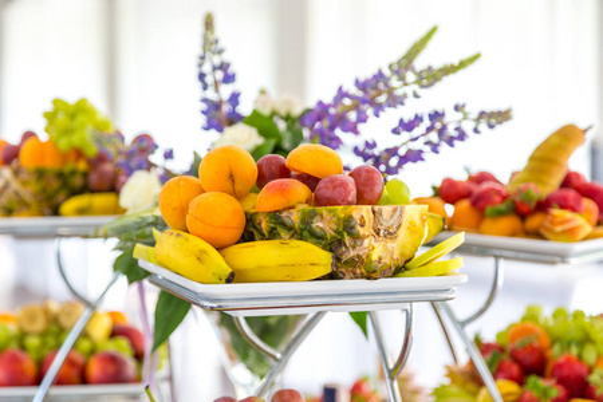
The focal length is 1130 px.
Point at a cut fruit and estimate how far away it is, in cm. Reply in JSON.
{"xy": [433, 268], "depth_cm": 89.4}
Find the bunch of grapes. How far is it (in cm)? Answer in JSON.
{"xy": [75, 126], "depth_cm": 151.7}
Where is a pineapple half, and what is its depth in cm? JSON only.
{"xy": [349, 235], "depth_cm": 87.2}
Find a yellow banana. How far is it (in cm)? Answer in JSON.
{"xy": [276, 260], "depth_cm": 87.2}
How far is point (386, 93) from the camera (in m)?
1.12
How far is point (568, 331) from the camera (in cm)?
129.5
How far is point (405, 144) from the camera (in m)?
1.09
